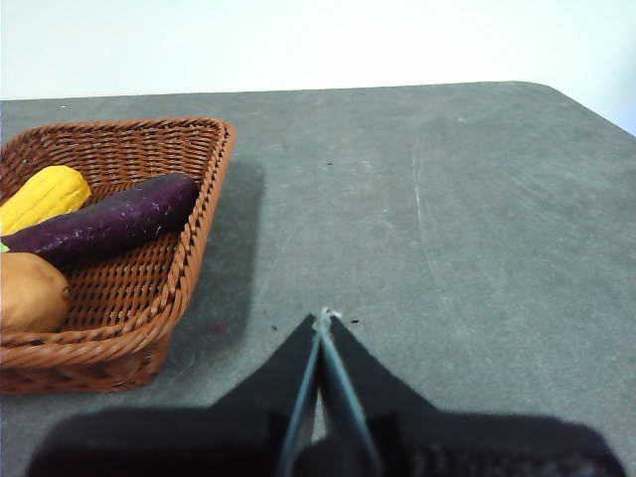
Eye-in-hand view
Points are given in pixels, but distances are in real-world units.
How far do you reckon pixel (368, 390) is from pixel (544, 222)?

roughly 14.1 inches

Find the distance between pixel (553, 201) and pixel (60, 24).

roughly 26.9 inches

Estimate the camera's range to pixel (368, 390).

roughly 3.4 inches

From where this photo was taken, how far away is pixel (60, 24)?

roughly 25.1 inches

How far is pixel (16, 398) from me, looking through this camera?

roughly 9.9 inches

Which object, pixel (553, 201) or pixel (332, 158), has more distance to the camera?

pixel (332, 158)

